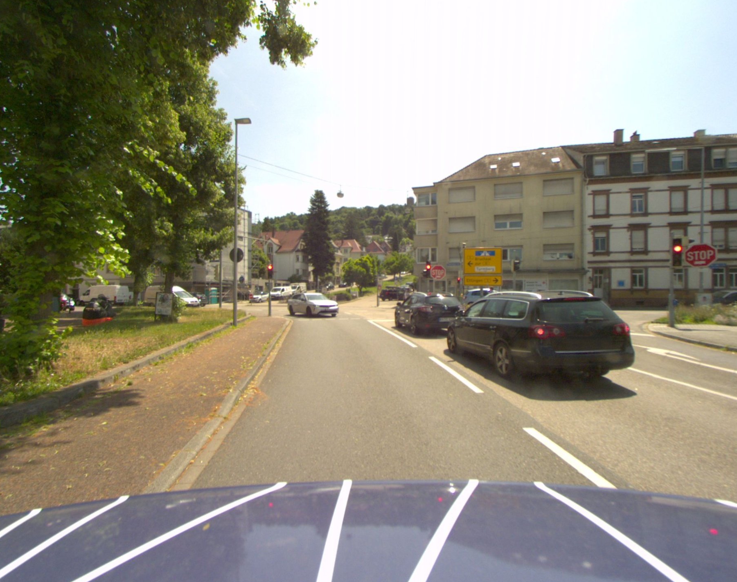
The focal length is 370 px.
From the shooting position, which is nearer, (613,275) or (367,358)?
(367,358)

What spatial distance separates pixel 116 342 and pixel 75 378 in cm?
468

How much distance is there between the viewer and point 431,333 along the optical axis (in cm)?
1422

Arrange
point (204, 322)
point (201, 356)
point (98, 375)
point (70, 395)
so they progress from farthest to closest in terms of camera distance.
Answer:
point (204, 322), point (201, 356), point (98, 375), point (70, 395)

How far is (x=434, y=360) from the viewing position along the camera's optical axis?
882 cm

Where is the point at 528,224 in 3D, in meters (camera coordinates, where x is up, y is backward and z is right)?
(6.16, -35.58, 14.62)

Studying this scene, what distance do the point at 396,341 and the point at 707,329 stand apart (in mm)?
12145

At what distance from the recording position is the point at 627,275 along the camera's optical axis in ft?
111

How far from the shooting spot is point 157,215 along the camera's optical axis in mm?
12706

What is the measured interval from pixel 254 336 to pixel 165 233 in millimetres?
4620

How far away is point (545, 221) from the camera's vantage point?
35.4 m

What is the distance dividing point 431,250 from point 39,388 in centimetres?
3609

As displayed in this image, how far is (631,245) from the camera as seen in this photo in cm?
3386

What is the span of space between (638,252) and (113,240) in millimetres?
39045

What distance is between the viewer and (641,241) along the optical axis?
111 feet

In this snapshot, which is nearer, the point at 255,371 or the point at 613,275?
the point at 255,371

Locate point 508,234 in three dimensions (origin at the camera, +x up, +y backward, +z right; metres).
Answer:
(5.27, -36.01, 13.03)

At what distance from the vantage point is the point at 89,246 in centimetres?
585

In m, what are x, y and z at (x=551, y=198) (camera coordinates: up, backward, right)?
(8.40, -35.02, 16.49)

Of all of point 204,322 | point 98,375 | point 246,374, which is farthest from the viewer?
point 204,322

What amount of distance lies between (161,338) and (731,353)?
14610 millimetres

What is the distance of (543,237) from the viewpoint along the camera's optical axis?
35.2 m

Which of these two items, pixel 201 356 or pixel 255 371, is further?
pixel 201 356
